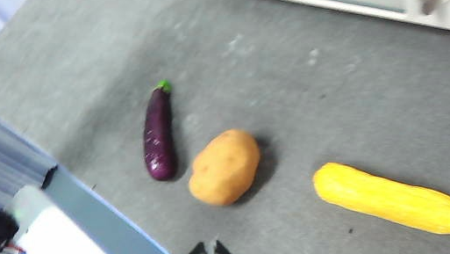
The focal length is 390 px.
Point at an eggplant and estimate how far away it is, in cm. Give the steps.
Location: (160, 158)
Edge pixels: (144, 131), (171, 129)
Size in the image = √((171 − 144)² + (131 − 129)²) = 27 px
Physical size ≈ 3.6 cm
Depth = focal length × physical size ÷ size in the image = 390 × 3.6 ÷ 27 = 52.0 cm
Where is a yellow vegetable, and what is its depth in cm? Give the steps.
Location: (419, 207)
Edge pixels: (387, 219), (398, 182)
Size in the image = √((398 − 387)² + (219 − 182)²) = 39 px
Physical size ≈ 3.4 cm
Depth = focal length × physical size ÷ size in the image = 390 × 3.4 ÷ 39 = 34.0 cm
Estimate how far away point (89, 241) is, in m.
0.511
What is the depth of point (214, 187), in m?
0.410
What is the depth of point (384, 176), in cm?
38.9
